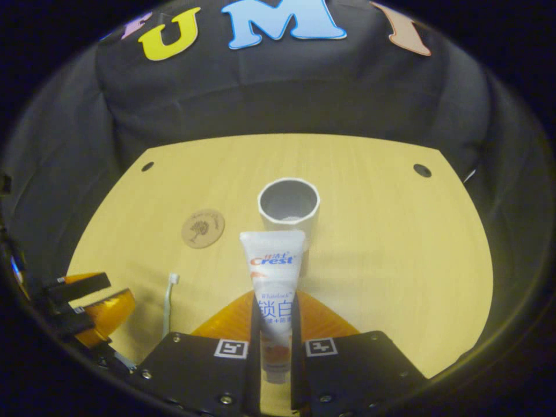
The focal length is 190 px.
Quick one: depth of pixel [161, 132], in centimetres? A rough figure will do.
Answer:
64 centimeters
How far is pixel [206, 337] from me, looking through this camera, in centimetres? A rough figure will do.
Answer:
6 centimeters
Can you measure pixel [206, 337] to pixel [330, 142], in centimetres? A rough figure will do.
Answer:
53 centimeters
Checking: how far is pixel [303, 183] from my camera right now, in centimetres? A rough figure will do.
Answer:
24 centimeters
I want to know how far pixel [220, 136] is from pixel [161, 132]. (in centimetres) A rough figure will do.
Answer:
32 centimeters
